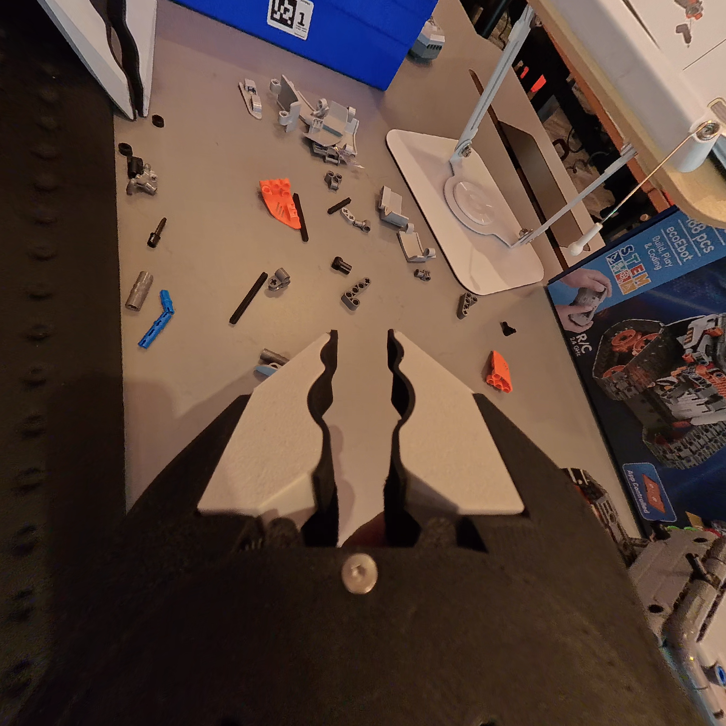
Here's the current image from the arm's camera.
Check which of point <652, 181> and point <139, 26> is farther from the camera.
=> Point <652, 181>, it's more distant.
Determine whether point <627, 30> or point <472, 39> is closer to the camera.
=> I'd say point <627, 30>.
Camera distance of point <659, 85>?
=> Around 195 millimeters.
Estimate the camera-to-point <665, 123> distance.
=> 202 millimeters or so.
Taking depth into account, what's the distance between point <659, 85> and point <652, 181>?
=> I get 1549 millimeters.
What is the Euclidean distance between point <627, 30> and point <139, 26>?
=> It's about 309 millimeters.
